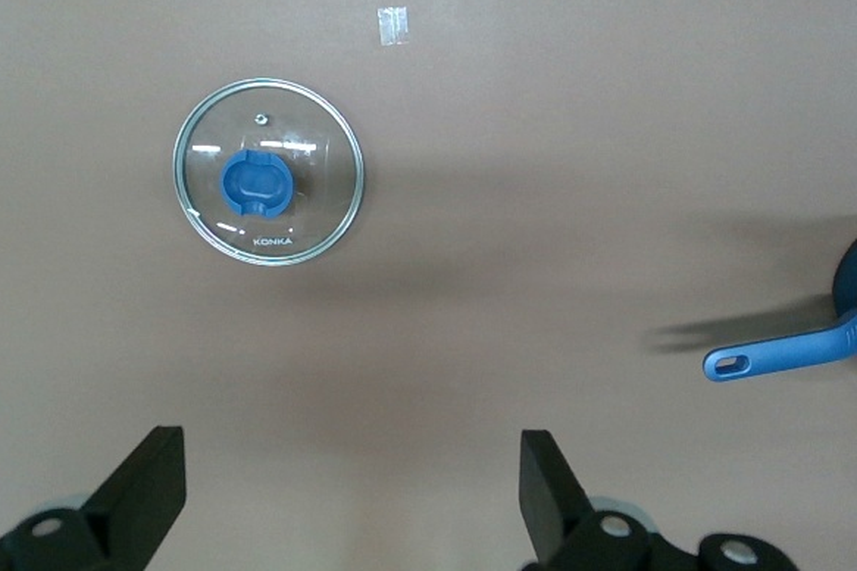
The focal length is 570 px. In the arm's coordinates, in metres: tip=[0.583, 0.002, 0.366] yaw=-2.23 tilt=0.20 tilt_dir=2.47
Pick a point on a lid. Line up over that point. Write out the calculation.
Lid: pixel (269, 171)
Spot straight below the gripper: (379, 176)
Offset right in the image ≈ -0.089 m
Offset up in the image ≈ 0.017 m
Image right, in the arm's axes = (cos(yaw), sin(yaw)) = (cos(-2.23), sin(-2.23)) = (-0.612, -0.790)
Image up, in the arm's axes = (-sin(yaw), cos(yaw)) = (0.790, -0.612)
Move = offset right × image right + offset up × image up = -0.089 × (-0.612, -0.790) + 0.017 × (0.790, -0.612) = (0.068, 0.060) m
New position = tip + move = (0.583, 0.002) + (0.068, 0.060) = (0.651, 0.062) m
Length of the move = √(0.068² + 0.060²) = 0.091 m
Lined up to begin with (within 0.02 m)? 0.091 ≥ 0.02, so no
